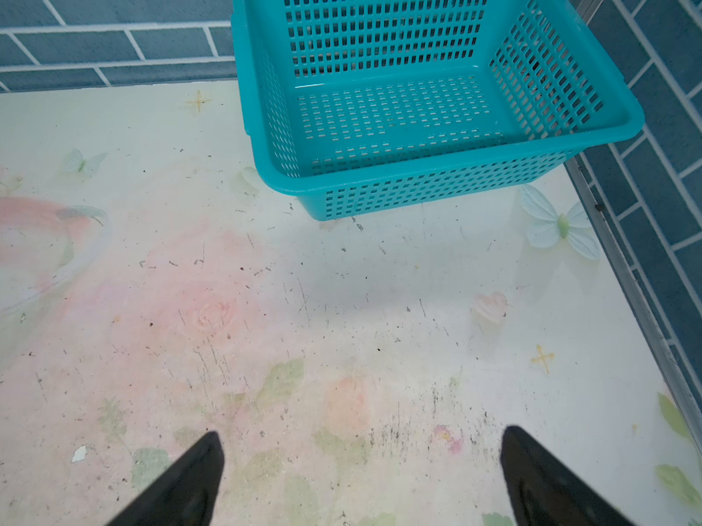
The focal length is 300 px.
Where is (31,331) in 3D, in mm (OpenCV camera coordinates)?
(-295, 59, 278)

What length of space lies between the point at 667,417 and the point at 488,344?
17.9 centimetres

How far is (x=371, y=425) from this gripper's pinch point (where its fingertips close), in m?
0.187

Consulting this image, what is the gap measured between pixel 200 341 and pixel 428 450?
0.748 feet

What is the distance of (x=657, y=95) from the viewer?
0.334 m

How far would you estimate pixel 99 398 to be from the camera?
0.850 feet

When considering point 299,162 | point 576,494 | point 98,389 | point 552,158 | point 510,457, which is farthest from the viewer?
point 299,162

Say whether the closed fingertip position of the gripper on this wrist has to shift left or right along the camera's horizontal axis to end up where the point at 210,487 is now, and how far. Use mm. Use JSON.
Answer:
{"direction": "left", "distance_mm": 42}

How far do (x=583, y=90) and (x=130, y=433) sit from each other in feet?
1.741

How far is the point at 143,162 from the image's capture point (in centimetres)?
35.3

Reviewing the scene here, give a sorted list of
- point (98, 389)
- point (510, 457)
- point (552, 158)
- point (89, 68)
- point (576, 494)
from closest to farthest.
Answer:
point (576, 494) → point (510, 457) → point (98, 389) → point (552, 158) → point (89, 68)

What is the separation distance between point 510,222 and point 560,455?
0.739 ft

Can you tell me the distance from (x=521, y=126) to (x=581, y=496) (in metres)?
0.423

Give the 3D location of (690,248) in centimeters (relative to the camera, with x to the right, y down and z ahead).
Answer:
(37.1, -1.5, 31.4)

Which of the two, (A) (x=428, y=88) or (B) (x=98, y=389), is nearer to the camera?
(B) (x=98, y=389)

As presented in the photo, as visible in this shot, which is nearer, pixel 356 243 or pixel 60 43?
pixel 356 243

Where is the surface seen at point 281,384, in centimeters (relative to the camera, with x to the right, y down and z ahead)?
(-6.3, 10.4, 26.9)

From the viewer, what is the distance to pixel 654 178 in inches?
13.48

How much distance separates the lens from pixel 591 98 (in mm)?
304

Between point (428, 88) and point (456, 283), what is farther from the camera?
point (428, 88)

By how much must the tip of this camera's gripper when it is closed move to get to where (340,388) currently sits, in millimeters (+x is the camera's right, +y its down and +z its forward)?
(-11, 55, 177)

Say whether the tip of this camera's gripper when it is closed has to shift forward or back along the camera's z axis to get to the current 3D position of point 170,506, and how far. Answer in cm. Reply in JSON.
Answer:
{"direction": "back", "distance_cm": 2.6}

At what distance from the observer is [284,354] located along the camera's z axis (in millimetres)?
279

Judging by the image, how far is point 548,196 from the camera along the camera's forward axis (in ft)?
1.183

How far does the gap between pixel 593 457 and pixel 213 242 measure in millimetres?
415

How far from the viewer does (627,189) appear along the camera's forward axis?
1.237 ft

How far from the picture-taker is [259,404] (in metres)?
0.262
